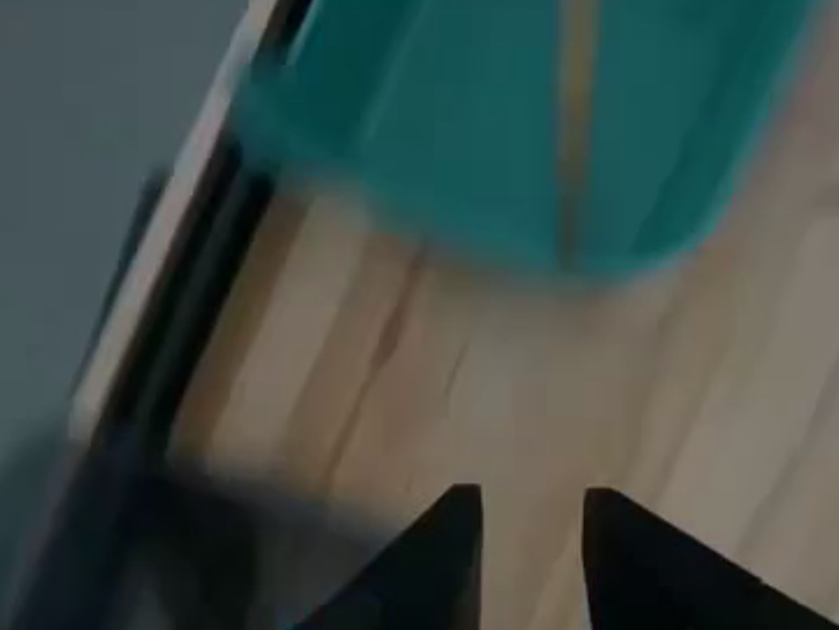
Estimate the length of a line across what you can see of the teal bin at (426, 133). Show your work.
True size ~ 14.4 cm
Edges: (238, 125), (763, 125)
Size in the image = 763 - 238 = 525 px
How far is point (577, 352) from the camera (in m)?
0.278
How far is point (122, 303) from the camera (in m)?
0.286
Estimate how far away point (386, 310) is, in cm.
28.6
